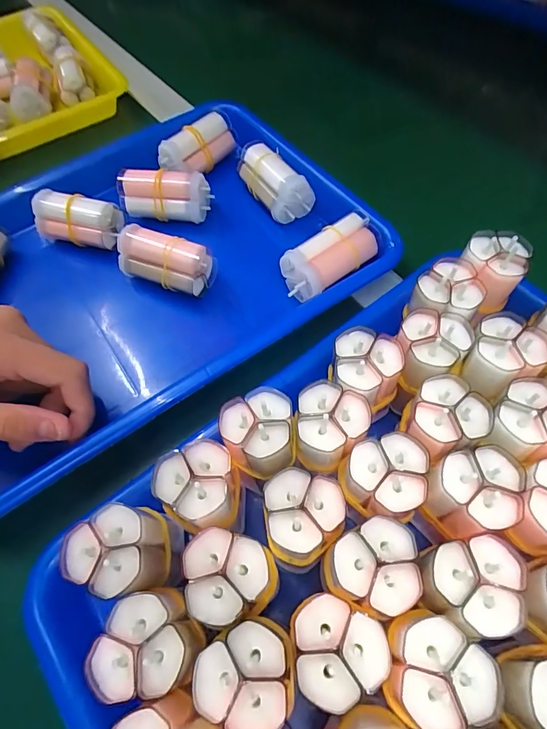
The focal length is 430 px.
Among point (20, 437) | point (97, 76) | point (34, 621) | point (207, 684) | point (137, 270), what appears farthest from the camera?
point (97, 76)

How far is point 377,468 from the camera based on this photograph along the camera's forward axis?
184mm

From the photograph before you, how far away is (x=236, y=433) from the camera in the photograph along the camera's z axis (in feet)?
0.65

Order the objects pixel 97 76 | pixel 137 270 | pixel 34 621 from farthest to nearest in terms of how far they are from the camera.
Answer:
pixel 97 76 → pixel 137 270 → pixel 34 621

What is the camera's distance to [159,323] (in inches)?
12.89

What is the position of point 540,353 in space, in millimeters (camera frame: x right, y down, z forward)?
(129, -5, 205)

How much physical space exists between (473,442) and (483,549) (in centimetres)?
4.3

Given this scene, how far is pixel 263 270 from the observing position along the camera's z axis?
321mm

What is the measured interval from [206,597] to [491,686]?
105 millimetres

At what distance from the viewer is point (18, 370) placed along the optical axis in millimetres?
228

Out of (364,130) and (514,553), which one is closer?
(514,553)

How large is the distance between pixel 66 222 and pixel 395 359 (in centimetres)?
27.0

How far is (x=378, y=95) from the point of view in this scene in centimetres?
69.4

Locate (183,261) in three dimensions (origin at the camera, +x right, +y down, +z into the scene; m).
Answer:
(-0.062, -0.071, 0.292)

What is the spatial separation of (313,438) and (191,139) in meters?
0.29

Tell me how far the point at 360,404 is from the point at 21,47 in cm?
59.9

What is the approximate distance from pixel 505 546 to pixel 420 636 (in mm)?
48

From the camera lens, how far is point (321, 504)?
0.18 metres

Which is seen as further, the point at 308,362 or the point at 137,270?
the point at 137,270

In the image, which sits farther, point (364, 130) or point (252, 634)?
point (364, 130)

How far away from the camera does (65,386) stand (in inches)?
9.36

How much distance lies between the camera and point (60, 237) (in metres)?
0.34

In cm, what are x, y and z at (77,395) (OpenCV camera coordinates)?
(-11.1, 1.7, 24.1)
